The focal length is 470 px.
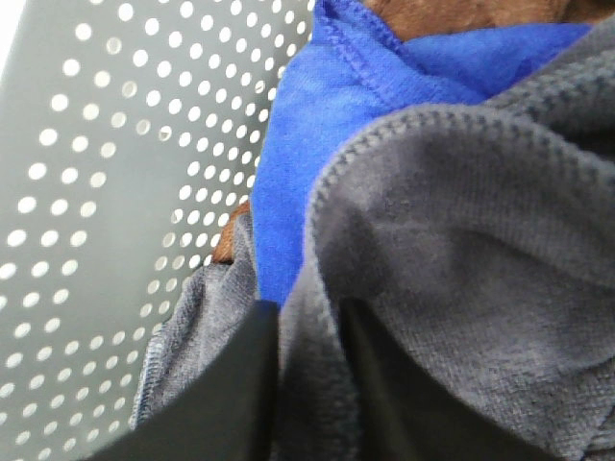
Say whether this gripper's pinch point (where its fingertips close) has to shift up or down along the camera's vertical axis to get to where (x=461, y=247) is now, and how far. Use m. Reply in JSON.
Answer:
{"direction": "up", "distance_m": 0.022}

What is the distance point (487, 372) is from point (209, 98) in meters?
0.129

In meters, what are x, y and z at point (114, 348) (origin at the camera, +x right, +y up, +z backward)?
(-0.073, -0.053, -0.184)

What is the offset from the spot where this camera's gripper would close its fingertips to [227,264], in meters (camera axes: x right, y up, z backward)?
(-0.035, 0.007, -0.091)

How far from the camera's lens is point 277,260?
173mm

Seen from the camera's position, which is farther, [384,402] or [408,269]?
[408,269]

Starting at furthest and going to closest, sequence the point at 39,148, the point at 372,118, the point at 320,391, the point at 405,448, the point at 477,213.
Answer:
the point at 372,118
the point at 39,148
the point at 477,213
the point at 320,391
the point at 405,448

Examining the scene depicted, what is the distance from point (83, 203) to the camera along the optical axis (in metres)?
0.150

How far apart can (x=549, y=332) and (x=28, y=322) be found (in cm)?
15.0

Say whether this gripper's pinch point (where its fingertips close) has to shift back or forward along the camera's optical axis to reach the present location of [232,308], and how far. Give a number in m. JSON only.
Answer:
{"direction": "forward", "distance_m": 0.071}

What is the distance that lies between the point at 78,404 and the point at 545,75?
187 millimetres

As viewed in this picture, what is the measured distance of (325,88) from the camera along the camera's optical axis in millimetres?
164

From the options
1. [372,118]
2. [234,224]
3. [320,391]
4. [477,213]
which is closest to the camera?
[320,391]

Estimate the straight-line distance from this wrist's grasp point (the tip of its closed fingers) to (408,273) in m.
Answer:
0.032

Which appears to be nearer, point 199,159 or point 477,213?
point 477,213

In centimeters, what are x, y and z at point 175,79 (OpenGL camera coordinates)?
(-4.4, 4.4, -16.1)

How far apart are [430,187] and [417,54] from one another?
0.231 feet

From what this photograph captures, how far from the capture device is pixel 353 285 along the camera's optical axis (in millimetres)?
126

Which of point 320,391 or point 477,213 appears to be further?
point 477,213

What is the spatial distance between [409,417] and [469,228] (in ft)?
0.193

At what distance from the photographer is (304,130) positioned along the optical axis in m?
0.165

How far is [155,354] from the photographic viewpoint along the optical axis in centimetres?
19.9

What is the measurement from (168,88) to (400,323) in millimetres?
106

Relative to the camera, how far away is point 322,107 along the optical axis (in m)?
0.162

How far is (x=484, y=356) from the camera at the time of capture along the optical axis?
12.6 cm

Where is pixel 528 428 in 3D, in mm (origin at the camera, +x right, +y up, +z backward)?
(58, -57, -124)

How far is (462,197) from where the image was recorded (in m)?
0.110
